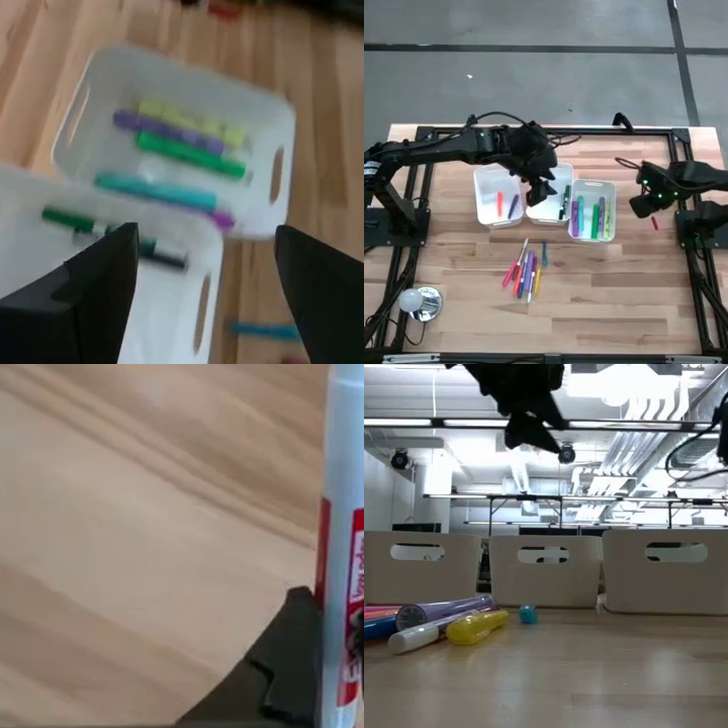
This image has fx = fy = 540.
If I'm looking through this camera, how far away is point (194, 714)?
0.064 m
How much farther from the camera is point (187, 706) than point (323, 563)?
0.098 m
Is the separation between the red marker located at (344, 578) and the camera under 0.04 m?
no
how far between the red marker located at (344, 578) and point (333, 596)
0.005 m
